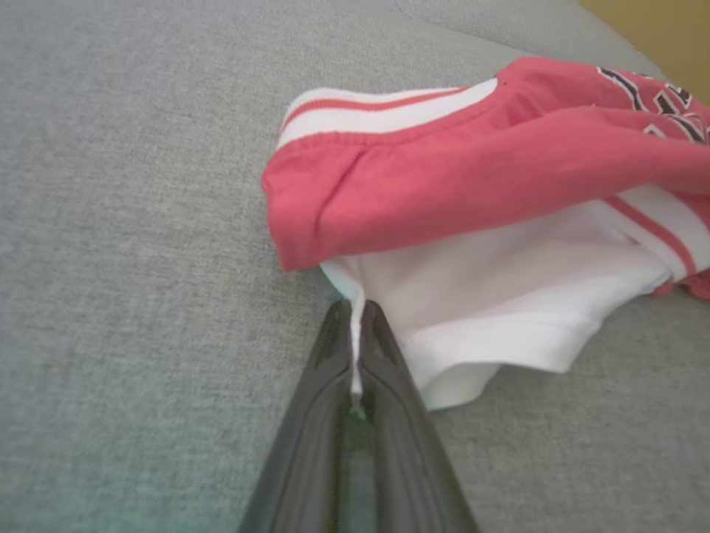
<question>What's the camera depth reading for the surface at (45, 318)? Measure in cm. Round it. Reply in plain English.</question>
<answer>Estimated at 8cm.</answer>
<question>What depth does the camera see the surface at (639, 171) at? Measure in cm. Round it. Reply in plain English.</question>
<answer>Estimated at 9cm.</answer>
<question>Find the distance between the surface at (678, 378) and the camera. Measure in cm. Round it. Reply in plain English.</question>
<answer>The camera is 12cm from the surface at (678, 378).</answer>
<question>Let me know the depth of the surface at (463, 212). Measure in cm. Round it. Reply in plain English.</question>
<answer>About 9cm from the camera.</answer>
